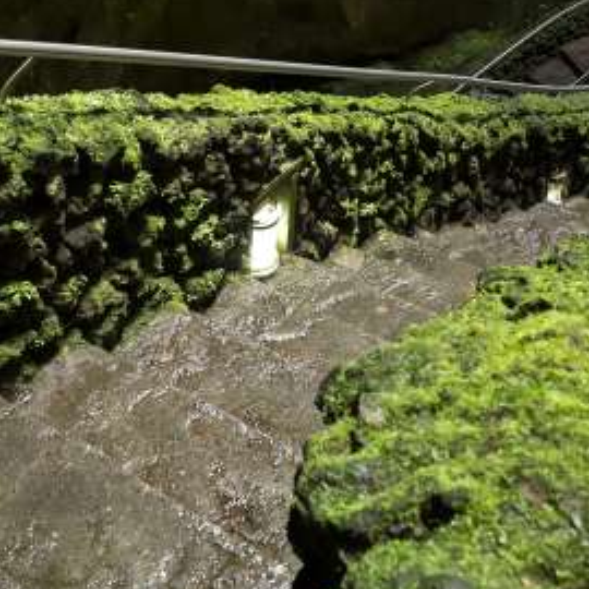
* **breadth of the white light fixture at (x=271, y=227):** 0.4 feet
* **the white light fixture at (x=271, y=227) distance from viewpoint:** 8.5 feet
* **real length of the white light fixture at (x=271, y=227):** 1.0 feet
